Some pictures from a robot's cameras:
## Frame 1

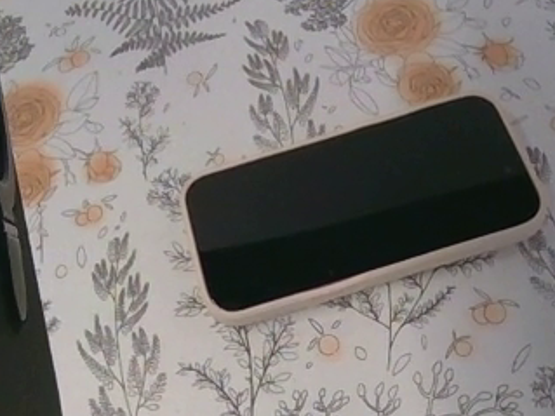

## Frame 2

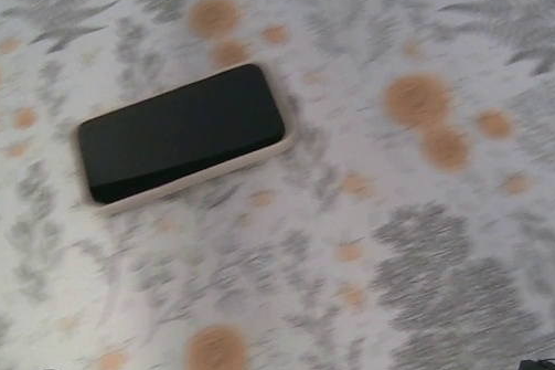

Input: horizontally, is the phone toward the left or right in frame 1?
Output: Right
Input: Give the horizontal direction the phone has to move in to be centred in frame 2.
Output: Right
